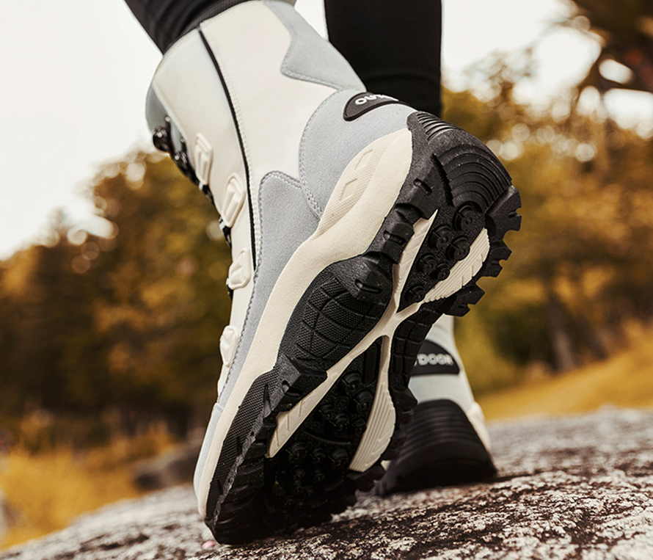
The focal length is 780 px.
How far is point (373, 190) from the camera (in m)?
0.391
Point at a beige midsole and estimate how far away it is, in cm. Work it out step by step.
Pixel: (315, 255)
Edge pixels: (197, 501), (403, 128)
Apparent size = √((403 - 197)² + (501 - 128)²) = 426 px
True size ≈ 22.1 cm
Distance from the camera = focal length · true size / apparent size = 780 · 22.1 / 426 = 40.5 cm
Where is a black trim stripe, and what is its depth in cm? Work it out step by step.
Pixel: (239, 141)
Edge pixels: (199, 28), (254, 268)
Apparent size = √((254 - 199)² + (268 - 28)²) = 246 px
True size ≈ 14.8 cm
Distance from the camera = focal length · true size / apparent size = 780 · 14.8 / 246 = 46.9 cm
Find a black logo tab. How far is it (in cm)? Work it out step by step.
Pixel: (366, 104)
Edge pixels: (345, 110), (404, 103)
Apparent size = √((404 - 345)² + (110 - 103)²) = 59 px
True size ≈ 3.3 cm
Distance from the camera = focal length · true size / apparent size = 780 · 3.3 / 59 = 43.6 cm
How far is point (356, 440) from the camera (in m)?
0.432
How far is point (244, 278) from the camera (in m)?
0.461
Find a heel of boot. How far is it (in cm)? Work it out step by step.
Pixel: (438, 451)
Edge pixels: (376, 487), (475, 430)
Apparent size = √((475 - 376)² + (487 - 430)²) = 114 px
True size ≈ 7.7 cm
Distance from the camera = focal length · true size / apparent size = 780 · 7.7 / 114 = 52.7 cm
